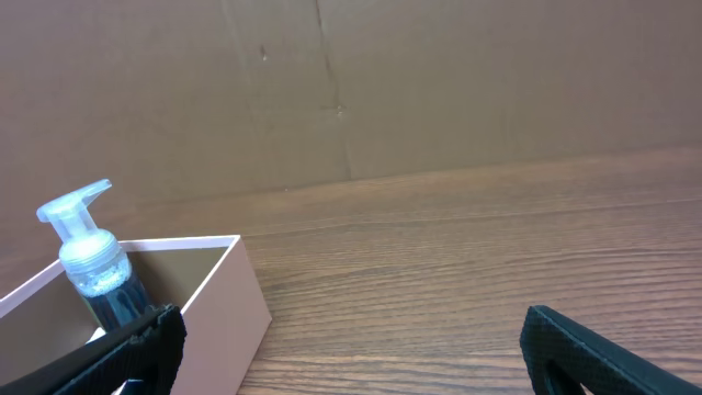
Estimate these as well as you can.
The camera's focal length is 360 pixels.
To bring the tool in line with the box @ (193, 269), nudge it left.
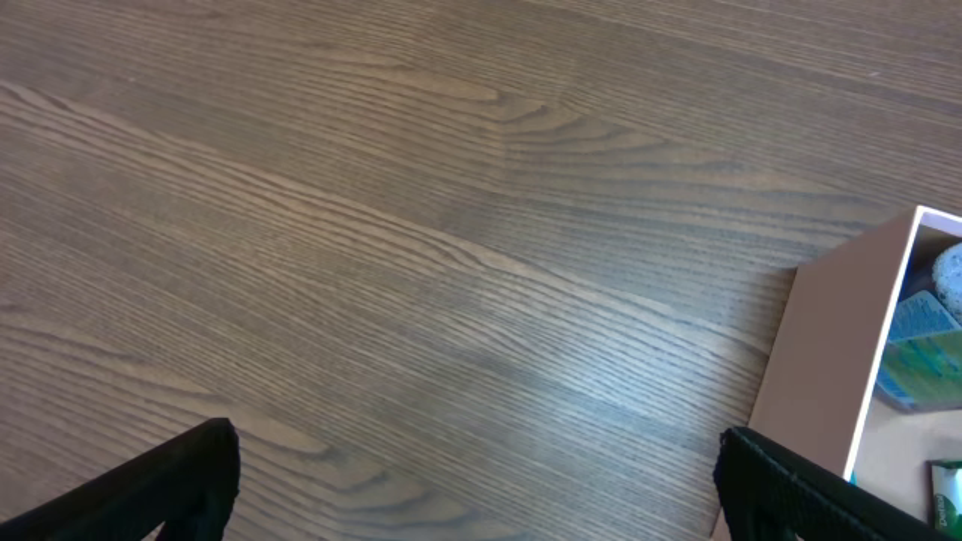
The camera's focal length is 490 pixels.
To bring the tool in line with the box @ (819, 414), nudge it right.
